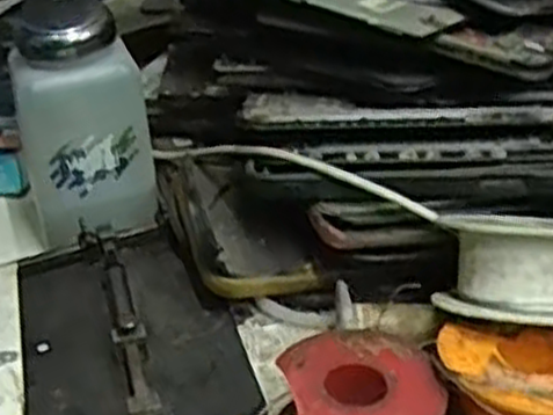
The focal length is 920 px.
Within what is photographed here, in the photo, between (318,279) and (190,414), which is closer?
(190,414)

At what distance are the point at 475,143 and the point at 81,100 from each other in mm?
152

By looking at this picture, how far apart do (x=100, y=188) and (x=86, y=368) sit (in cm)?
8.9

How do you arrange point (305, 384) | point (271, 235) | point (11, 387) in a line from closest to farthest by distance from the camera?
point (305, 384) → point (11, 387) → point (271, 235)

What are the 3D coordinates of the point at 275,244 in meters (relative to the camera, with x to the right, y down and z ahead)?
(-0.001, 0.014, 0.362)

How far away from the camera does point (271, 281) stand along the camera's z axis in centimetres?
34.5

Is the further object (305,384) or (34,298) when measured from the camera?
(34,298)

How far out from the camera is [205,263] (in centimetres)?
34.3

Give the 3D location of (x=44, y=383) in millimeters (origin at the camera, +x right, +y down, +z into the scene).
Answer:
(-83, 63, 324)

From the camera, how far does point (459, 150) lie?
0.346 meters

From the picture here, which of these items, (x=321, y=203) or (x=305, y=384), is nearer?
(x=305, y=384)

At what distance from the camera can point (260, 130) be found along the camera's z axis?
13.80 inches

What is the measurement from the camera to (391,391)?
0.927 feet

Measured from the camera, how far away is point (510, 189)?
0.339 m

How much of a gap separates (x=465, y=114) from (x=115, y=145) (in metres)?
0.139

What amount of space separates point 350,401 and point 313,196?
0.285ft

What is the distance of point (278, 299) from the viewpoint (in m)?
0.348

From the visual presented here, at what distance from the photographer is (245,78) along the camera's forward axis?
40.7 centimetres

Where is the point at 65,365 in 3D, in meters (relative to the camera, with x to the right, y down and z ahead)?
(-0.077, 0.058, 0.334)

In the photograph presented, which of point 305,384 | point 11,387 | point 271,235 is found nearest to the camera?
point 305,384

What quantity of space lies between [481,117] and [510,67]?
2.1cm

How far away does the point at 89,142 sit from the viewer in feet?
1.220

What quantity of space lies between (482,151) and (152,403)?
0.489 feet
